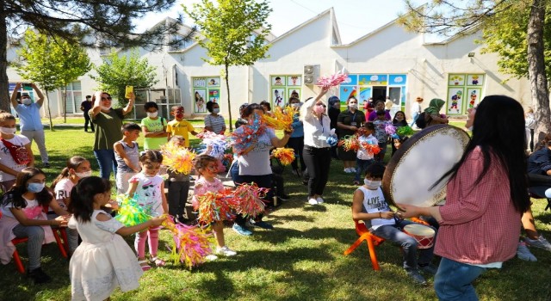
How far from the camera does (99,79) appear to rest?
83.8 feet

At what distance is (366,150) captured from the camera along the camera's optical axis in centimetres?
780

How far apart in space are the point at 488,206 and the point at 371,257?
82.9 inches

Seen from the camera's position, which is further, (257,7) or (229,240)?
(257,7)

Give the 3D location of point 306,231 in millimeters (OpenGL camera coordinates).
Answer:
(429, -1142, -5316)

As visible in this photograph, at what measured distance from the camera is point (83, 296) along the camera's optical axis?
307cm

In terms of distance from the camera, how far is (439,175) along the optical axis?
3523 mm

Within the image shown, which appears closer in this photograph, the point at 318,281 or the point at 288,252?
the point at 318,281

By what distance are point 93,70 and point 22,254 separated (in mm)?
26766

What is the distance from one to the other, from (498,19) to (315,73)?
571 inches

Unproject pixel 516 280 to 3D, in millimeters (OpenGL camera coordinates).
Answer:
(2471, -1340, -3891)

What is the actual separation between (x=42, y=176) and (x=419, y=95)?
2076cm

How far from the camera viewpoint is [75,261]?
3.03m

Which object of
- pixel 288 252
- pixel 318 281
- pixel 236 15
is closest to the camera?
pixel 318 281

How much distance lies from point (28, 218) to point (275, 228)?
9.88ft

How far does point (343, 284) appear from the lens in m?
3.85

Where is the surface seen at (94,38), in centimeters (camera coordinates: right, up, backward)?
(-441, 273, -921)

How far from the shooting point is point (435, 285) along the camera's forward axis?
2549 millimetres

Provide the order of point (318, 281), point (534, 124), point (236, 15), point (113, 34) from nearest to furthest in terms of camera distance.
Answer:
point (318, 281)
point (113, 34)
point (534, 124)
point (236, 15)

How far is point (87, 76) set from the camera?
27938 millimetres

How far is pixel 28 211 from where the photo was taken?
411 centimetres

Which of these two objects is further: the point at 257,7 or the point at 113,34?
the point at 257,7

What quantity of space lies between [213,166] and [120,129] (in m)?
2.37
